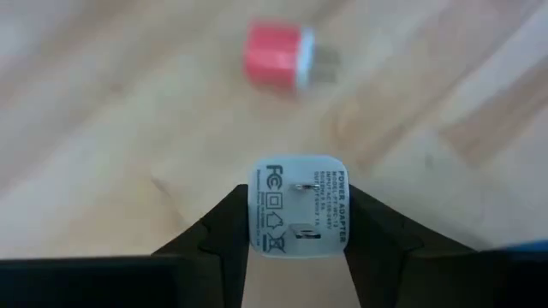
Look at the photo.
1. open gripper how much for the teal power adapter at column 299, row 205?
1.3 inches, roughly.
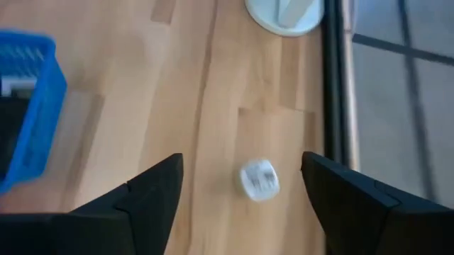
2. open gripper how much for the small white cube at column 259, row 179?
1.3 inches, roughly.
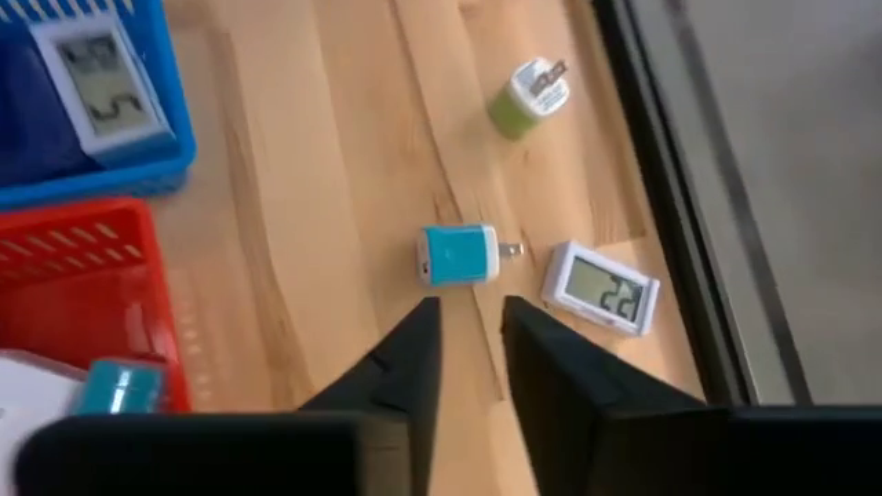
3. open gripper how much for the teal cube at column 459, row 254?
1.1 inches, roughly.
